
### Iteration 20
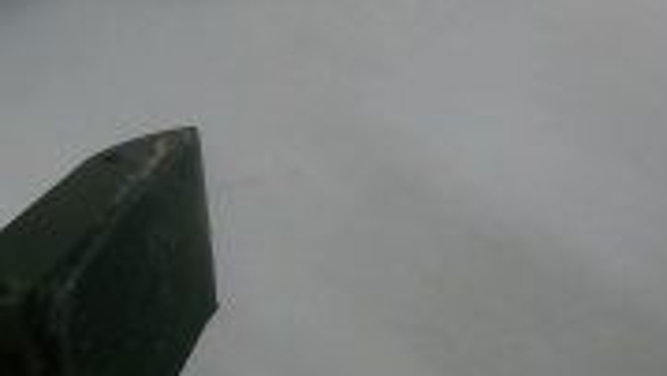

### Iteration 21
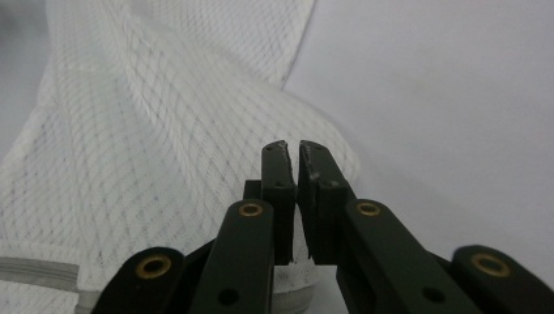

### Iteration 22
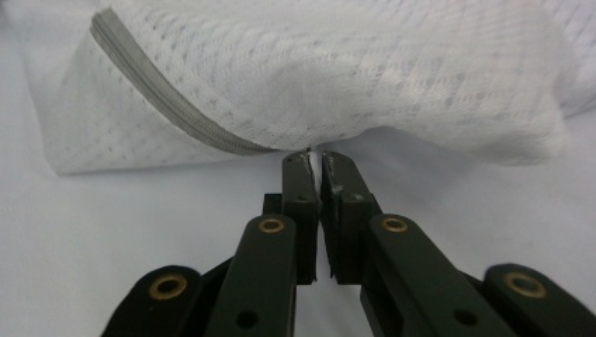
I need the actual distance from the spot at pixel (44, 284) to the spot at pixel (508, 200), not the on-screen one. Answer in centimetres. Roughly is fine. 19 cm.
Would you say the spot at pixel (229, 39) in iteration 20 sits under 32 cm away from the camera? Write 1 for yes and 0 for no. 1
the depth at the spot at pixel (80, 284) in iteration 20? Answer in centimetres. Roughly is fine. 7 cm.
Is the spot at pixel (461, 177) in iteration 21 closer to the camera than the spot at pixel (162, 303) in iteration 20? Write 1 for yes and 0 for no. 0
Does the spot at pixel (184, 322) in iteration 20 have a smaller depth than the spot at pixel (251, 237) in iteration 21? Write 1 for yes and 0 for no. 0
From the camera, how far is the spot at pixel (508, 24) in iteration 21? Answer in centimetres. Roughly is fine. 18 cm.
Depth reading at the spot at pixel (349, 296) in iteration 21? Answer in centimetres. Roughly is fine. 7 cm.
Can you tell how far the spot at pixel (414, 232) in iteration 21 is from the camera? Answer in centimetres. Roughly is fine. 13 cm.
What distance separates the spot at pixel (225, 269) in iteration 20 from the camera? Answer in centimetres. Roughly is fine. 14 cm.
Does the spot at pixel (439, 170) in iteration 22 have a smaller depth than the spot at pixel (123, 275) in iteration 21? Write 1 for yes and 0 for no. 0
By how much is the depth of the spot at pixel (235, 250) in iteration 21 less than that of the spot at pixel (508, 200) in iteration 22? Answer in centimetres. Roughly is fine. 5 cm.
